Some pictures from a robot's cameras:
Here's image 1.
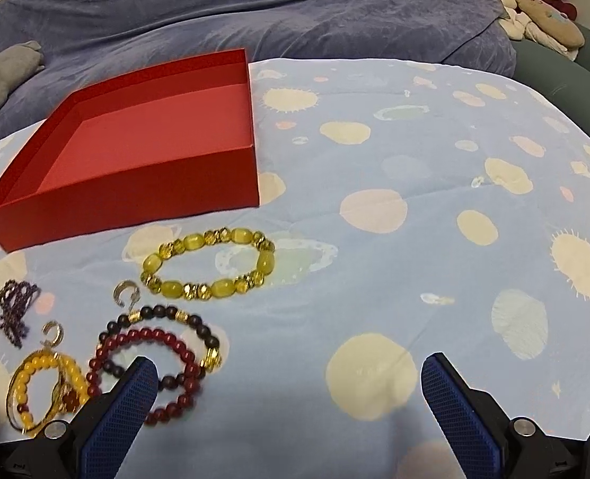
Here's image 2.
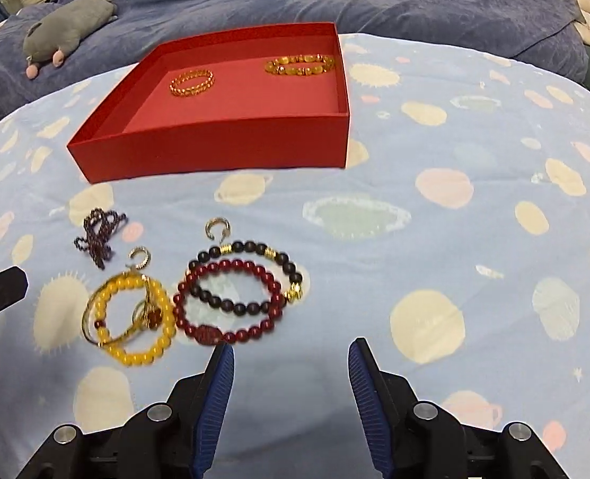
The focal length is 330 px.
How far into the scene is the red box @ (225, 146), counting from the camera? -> Close to 9.4in.
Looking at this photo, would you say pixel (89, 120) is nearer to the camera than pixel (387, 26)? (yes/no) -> yes
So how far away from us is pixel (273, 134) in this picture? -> Looks like 9.0in.
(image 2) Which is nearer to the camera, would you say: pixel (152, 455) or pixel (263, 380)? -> Pixel (152, 455) is closer to the camera.
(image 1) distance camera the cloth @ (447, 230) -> I'd estimate 8.3in.
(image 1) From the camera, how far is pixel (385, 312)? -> Around 6.8in.
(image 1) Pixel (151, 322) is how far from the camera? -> Pixel (151, 322) sits about 6.7in away.
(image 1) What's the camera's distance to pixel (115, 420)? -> 2.9in from the camera.
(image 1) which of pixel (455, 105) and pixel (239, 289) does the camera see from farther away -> It's pixel (455, 105).
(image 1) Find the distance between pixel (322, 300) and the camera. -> That's 7.0in.
